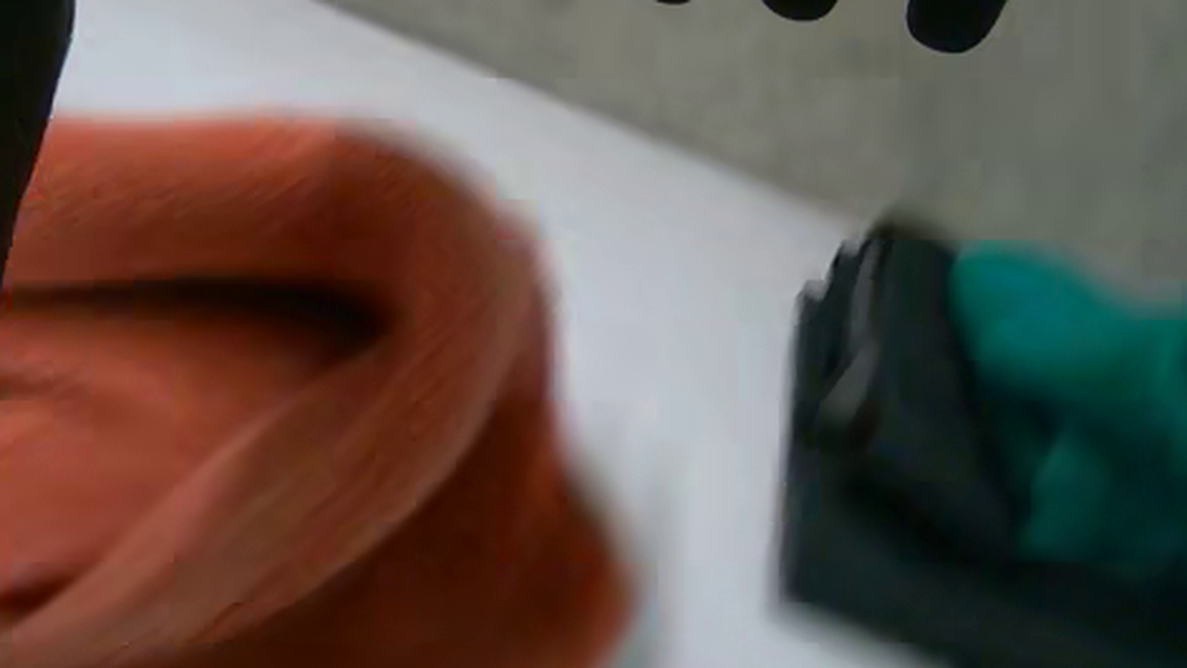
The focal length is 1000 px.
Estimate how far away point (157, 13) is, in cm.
56.6
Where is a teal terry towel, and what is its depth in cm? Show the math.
Pixel: (1142, 422)
Endpoints: (1104, 567), (1151, 307)
Span in pixels = √((1151 − 1104)² + (567 − 307)²) = 264 px
Actual span ≈ 8.2 cm
Depth = focal length × actual span ÷ span in pixels = 1000 × 8.2 ÷ 264 = 31.1 cm
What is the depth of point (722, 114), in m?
0.691
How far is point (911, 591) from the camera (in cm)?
29.4
